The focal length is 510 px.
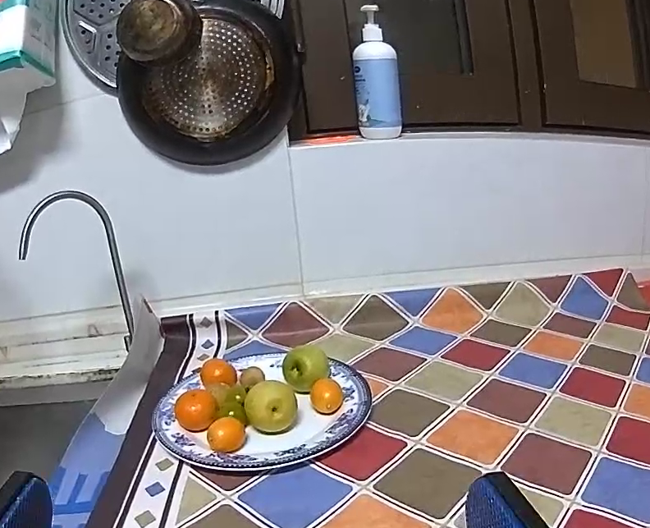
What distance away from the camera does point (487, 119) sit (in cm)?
73.5

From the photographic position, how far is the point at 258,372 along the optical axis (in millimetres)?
534

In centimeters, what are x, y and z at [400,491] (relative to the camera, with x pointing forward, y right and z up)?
(36.3, 6.3, -17.5)

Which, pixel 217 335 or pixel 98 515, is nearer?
pixel 98 515

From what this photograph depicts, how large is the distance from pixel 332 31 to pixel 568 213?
438 millimetres

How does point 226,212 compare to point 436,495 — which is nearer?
point 436,495

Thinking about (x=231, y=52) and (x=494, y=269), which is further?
(x=494, y=269)

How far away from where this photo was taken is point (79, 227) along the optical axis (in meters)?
0.64

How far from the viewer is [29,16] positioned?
463 mm

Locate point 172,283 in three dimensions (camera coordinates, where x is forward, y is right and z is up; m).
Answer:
(0.674, -0.209, -0.025)

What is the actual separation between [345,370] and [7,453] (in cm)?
39.9

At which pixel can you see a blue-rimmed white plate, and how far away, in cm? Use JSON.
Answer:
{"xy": [347, 424], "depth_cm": 44.2}

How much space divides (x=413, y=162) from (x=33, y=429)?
59.7 cm

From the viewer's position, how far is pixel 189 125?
582 mm

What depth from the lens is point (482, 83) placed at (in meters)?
0.72

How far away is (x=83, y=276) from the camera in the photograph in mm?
653

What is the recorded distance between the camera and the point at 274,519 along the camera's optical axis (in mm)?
341

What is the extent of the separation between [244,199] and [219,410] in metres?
0.30
